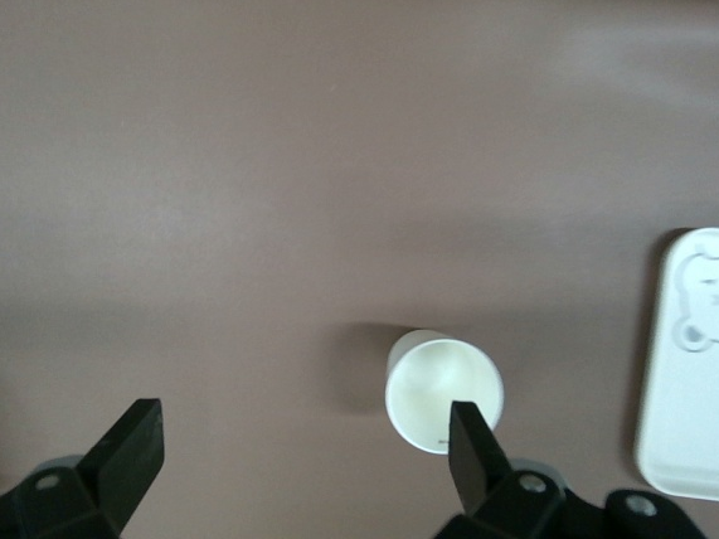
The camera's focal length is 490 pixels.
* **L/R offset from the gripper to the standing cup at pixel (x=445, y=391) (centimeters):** 9.9 to the right
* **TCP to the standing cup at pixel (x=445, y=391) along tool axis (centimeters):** 22.8
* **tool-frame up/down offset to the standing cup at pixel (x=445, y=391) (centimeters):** 8.0 down
